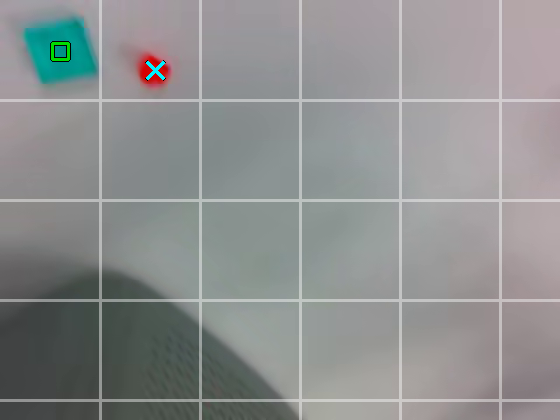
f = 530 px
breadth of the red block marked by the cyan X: 0.02 metres
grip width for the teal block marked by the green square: 0.03 metres
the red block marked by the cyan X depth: 0.32 metres
